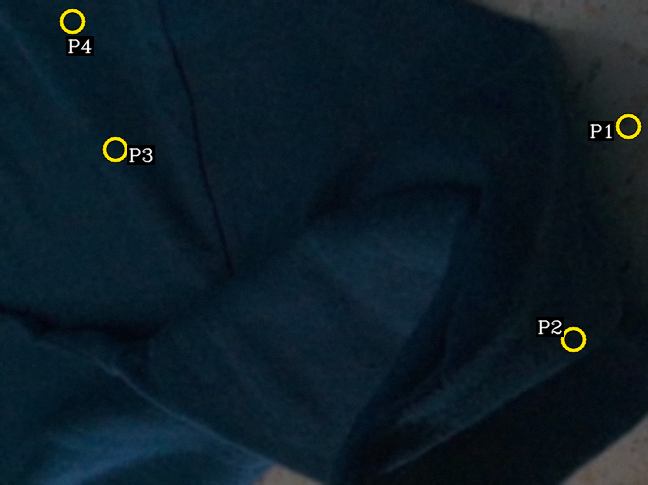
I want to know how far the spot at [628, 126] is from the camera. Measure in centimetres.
Roughly 13.0 centimetres from the viewpoint.

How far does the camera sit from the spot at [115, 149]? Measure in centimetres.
About 22.2 centimetres.

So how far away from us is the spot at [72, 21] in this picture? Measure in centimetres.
That's 21.3 centimetres.

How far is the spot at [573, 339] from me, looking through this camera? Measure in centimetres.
Maybe 12.7 centimetres.

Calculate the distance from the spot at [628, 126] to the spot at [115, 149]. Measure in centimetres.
Roughly 14.7 centimetres.

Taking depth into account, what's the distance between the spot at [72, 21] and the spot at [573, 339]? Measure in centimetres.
approx 16.3 centimetres

